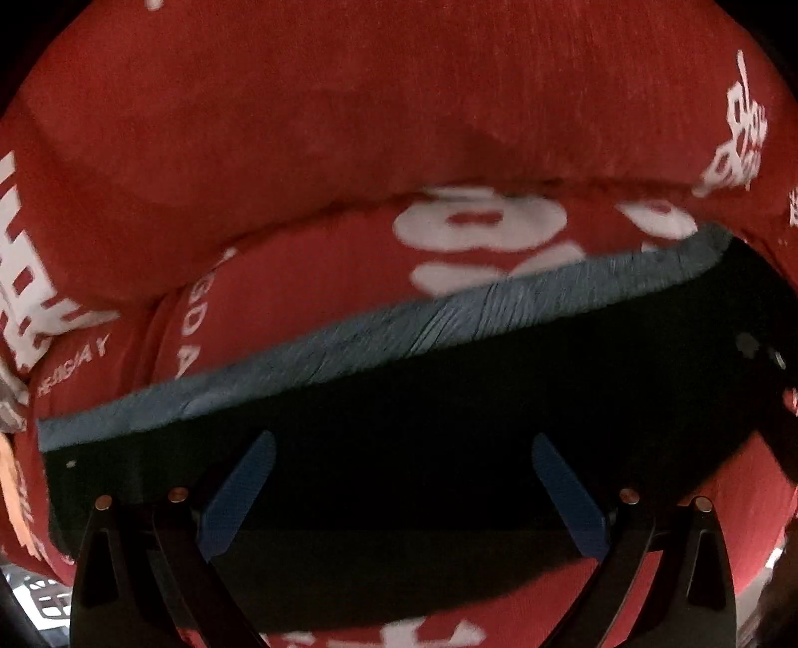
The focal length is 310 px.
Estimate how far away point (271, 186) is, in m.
0.174
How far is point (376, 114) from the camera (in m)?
0.135
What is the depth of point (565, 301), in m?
0.159
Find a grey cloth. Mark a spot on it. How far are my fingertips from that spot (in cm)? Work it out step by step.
Where the fingertips would meet: at (401, 420), depth ≈ 13.1 cm
Grey cloth: at (369, 340), depth ≈ 16.1 cm
Forward = object depth - fingertip depth = 16.1 - 13.1 = 3.0 cm
Right of the fingertips ≈ -1.7 cm
Down from the fingertips ≈ -3.4 cm
Straight-line distance = √(forward² + right² + down²) = √(3.0² + (-1.7)² + (-3.4)²) = 4.8 cm
